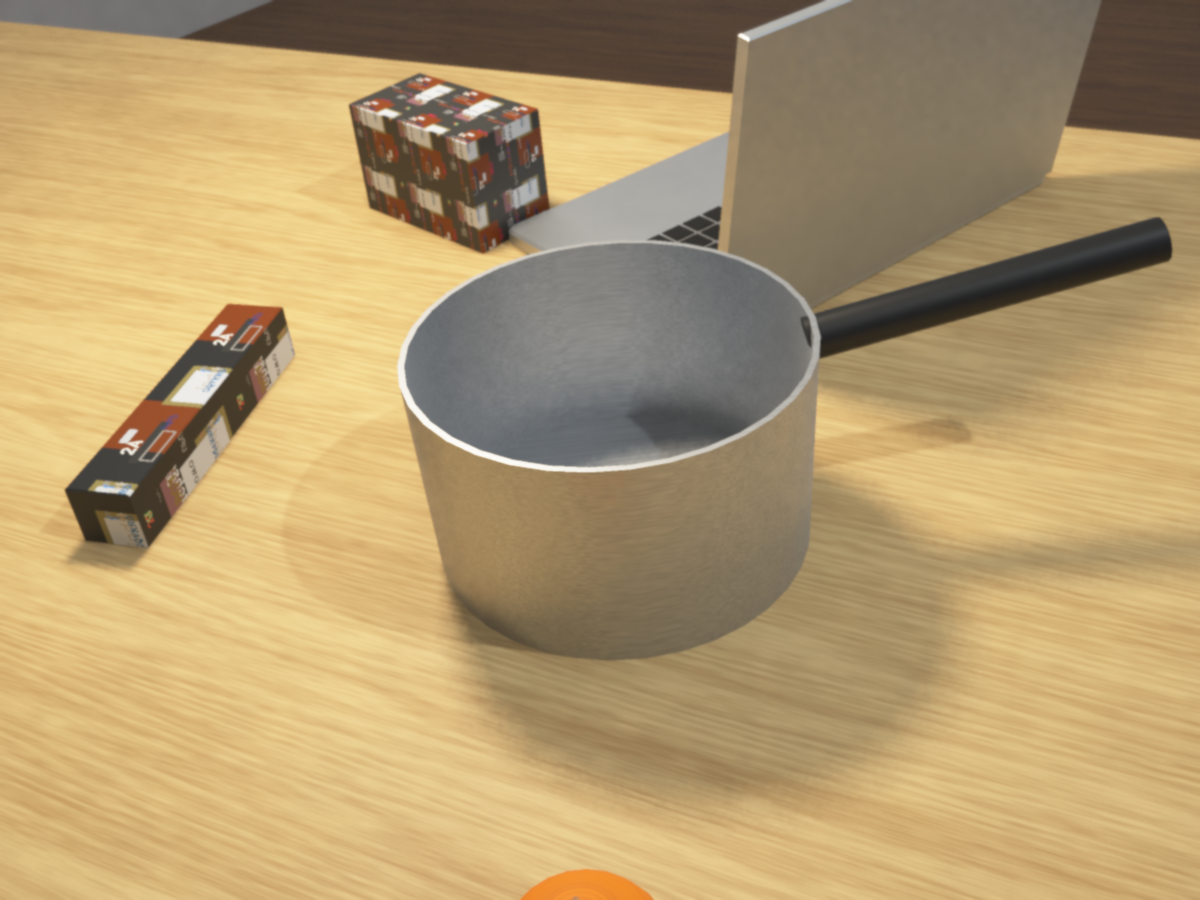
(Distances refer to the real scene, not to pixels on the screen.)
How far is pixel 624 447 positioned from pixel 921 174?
0.279m

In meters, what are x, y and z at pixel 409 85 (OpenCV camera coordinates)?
(-0.142, -0.272, 0.990)

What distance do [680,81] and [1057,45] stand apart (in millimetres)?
2224

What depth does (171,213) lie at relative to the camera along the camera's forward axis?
1.045 meters

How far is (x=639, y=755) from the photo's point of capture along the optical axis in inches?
22.68

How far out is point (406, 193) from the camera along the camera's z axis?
3.207ft

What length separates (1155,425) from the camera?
2.396ft

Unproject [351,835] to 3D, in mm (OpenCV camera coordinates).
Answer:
(-104, 161, 555)

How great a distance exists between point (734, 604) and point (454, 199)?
17.24 inches

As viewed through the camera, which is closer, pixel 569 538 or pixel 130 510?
pixel 569 538

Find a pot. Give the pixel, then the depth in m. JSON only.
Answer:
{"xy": [648, 393], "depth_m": 0.760}

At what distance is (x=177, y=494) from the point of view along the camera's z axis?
2.422 ft

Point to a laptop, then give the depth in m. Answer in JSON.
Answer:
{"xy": [855, 139], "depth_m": 0.778}

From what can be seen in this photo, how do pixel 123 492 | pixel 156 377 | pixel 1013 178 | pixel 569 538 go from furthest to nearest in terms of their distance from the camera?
pixel 1013 178
pixel 156 377
pixel 123 492
pixel 569 538

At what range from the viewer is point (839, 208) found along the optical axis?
0.808m

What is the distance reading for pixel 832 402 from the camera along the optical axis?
0.772 metres

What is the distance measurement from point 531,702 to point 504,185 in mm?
452

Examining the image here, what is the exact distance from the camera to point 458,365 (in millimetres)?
698

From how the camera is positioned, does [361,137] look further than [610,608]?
Yes
